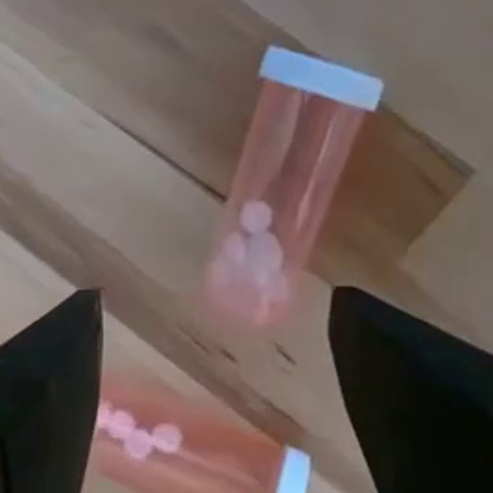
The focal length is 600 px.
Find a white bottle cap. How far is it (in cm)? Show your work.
Position in the image: (298, 71)
Edge pixels: (263, 59), (379, 96)
Size in the image = √((379 − 263)² + (96 − 59)²) = 122 px
Actual size ≈ 2.7 cm
Distance = focal length × actual size ÷ size in the image = 600 × 2.7 ÷ 122 = 13.3 cm
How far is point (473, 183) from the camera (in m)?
0.14
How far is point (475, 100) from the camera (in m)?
0.14
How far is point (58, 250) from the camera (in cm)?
16.5
